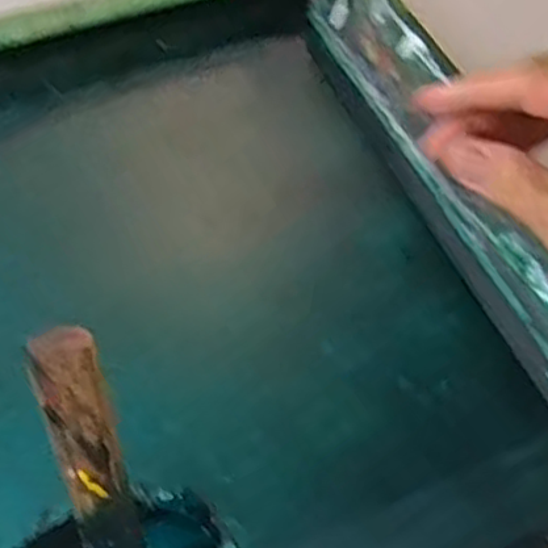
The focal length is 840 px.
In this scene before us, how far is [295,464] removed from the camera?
590 millimetres

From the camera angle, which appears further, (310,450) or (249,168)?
(249,168)

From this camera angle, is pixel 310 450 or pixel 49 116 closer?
pixel 310 450

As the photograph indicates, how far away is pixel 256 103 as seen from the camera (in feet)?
2.626

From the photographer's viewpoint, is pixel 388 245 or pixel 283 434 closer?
pixel 283 434

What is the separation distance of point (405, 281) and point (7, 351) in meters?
0.316

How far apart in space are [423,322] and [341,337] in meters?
0.066

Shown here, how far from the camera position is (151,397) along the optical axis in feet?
2.058

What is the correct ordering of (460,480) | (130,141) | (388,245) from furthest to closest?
(130,141), (388,245), (460,480)

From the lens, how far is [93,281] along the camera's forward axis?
2.292 ft

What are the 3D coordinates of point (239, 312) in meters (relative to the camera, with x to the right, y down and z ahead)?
(-0.027, 0.031, 0.678)

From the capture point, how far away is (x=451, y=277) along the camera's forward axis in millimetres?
672

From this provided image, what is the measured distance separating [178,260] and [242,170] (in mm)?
108

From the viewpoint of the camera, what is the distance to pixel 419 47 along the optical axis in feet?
2.271

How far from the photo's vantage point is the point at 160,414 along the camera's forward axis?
0.617 meters

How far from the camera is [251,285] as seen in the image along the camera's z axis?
0.694m

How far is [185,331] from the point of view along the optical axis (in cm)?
67.0

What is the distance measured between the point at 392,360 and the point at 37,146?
0.387m

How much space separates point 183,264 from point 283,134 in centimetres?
16.2

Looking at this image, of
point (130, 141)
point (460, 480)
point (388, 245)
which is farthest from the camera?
point (130, 141)

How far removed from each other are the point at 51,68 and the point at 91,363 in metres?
0.686

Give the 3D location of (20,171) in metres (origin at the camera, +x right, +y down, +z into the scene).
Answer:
(-0.226, -0.091, 0.771)

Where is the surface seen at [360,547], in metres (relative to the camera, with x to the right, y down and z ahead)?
(0.057, 0.180, 0.541)
